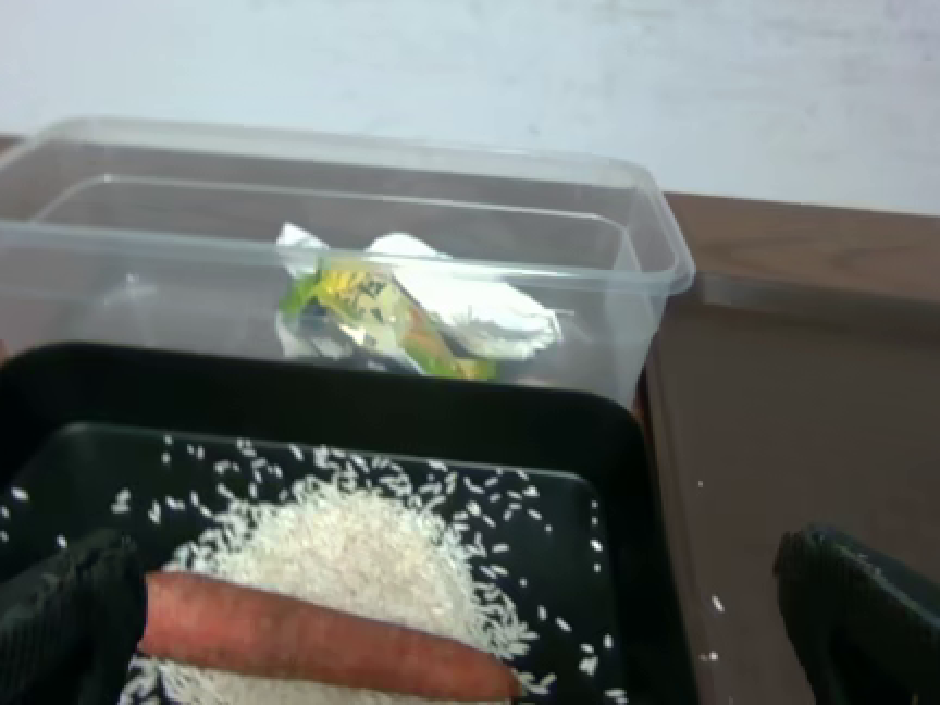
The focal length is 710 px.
Input: How much up-down offset separates the carrot stick from the TCP's approach line in the tool frame? (in m)
Output: down by 0.114
Input: In which lateral direction, left or right, does the black tray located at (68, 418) sit relative to the gripper?
Output: left
Input: The carrot stick sits on which side of the fingers, left or right?
Output: left
Input: If I'm looking through this camera, how far away is the carrot stick? (in m)
Output: 0.221
Input: Give the depth of the black tray relative to the camera. (in m)
Output: 0.320
